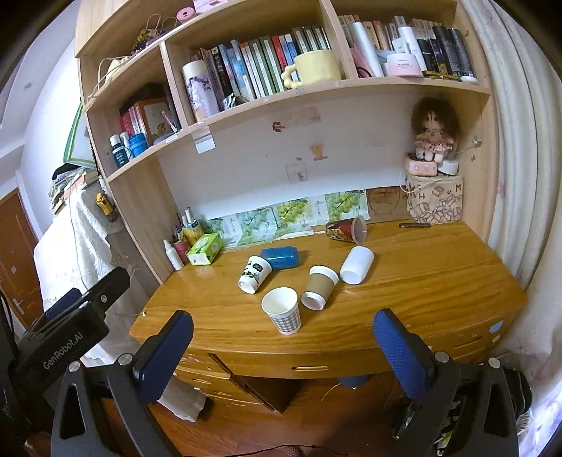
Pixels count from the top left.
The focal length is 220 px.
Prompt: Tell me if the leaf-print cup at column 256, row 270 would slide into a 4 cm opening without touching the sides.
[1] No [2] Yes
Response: 1

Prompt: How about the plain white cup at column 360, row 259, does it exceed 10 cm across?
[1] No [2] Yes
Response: 1

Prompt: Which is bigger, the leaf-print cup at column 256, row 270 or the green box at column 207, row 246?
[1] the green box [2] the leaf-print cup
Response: 1

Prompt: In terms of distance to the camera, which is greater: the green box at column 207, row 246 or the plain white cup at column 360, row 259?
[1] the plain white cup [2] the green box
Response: 2

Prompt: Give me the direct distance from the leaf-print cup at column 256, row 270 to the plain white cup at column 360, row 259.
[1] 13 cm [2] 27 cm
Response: 2

